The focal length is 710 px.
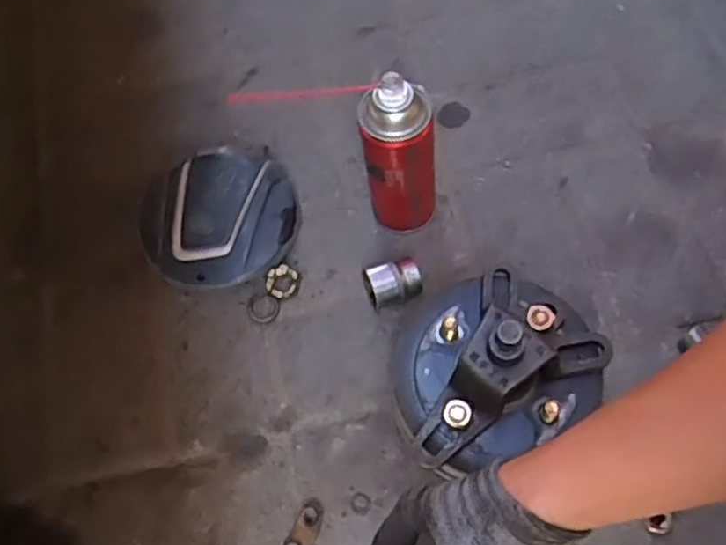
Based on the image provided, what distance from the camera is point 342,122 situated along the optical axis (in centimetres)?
72.0

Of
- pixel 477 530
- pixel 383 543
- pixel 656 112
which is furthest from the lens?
pixel 656 112

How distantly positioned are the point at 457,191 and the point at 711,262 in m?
0.238

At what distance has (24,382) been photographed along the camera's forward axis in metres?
0.625

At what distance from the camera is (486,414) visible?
528mm

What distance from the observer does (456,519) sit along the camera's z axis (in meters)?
0.385

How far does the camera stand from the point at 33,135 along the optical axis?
0.716 m

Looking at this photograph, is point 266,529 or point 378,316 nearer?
point 266,529

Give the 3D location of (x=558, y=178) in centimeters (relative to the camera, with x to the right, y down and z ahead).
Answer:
(18.7, -9.0, 67.2)

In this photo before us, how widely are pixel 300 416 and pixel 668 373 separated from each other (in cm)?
33.3

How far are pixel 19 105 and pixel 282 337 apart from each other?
366 millimetres

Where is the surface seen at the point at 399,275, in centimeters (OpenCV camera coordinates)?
(3.2, 0.2, 61.4)

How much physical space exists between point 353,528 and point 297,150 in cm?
36.4

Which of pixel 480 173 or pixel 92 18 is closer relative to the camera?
pixel 480 173

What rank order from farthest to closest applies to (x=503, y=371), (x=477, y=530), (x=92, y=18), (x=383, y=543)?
(x=92, y=18)
(x=503, y=371)
(x=383, y=543)
(x=477, y=530)

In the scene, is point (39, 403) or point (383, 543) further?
point (39, 403)

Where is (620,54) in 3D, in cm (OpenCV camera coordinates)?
(26.9, -22.7, 72.9)

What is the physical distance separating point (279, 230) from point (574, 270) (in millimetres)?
272

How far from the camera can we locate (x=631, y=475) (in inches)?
13.83

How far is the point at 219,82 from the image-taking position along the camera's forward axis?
0.756 meters

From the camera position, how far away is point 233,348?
63.6 cm

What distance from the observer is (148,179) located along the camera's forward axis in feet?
2.295

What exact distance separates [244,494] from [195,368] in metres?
0.118
